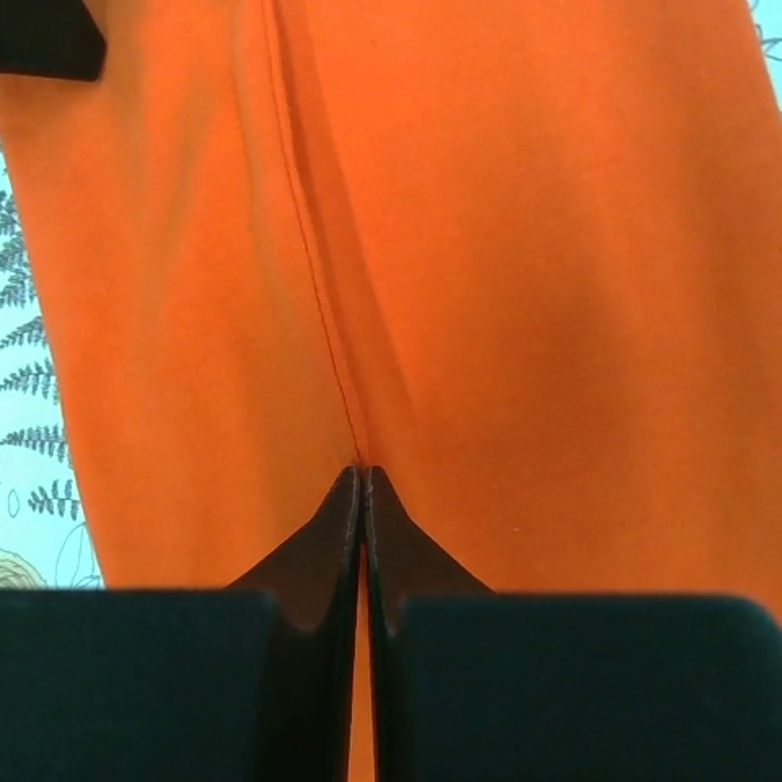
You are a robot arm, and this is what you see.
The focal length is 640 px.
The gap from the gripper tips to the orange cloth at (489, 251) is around 0.07 m.
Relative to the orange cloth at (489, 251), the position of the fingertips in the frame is lower.
